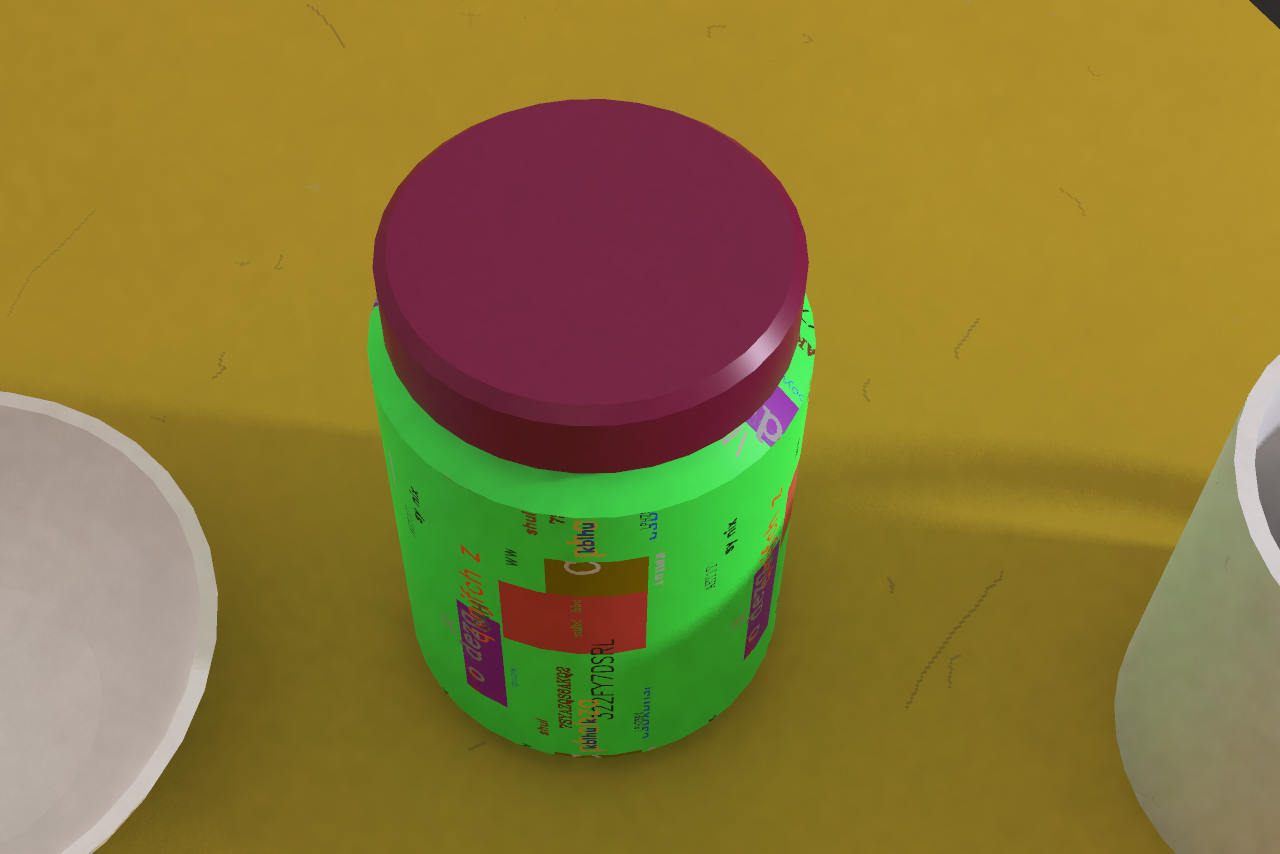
Question: From the camera's point of view, is pixel (196, 719) or pixel (521, 177) farther away? Tell me briefly.
Answer: Pixel (196, 719), by depth.

Question: What's the camera depth reading for the jar near (592, 417) (cm)? Tell me briefly.
Answer: About 23.6 cm from the camera.

Question: Please tell me the depth of pixel (1196, 667) as seen from the camera. (in cm) Answer in a sentence.
Answer: Pixel (1196, 667) sits about 28.0 cm away.

Question: How long would a straight line from pixel (882, 32) to the jar near (592, 417) be (cm)? Tell me briefly.
Answer: Somewhere around 22.6 cm.

Question: Give the 3D distance separating pixel (521, 177) and pixel (905, 495). (in cm) Tell me briefly.
Answer: About 12.5 cm.

